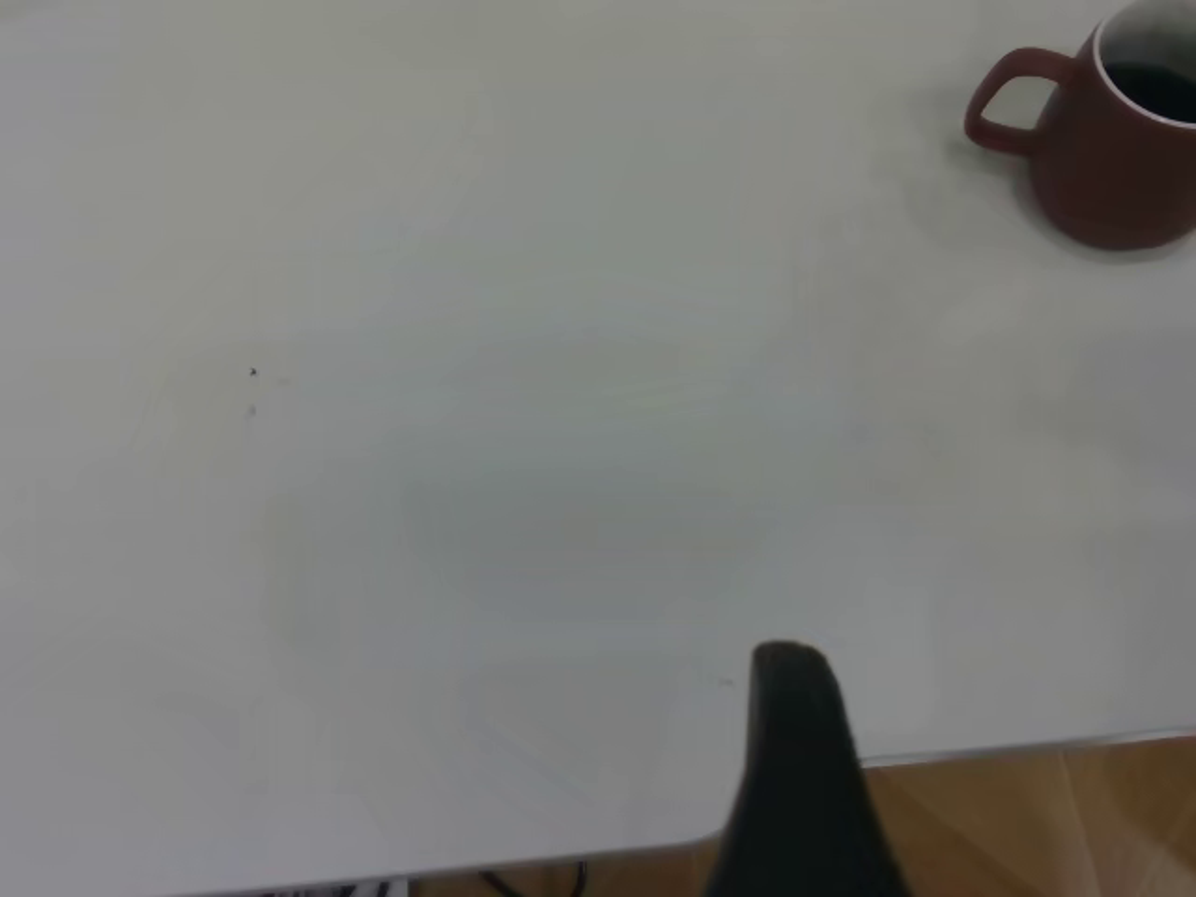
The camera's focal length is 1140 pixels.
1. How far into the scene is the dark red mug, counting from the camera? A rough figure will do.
20 inches.
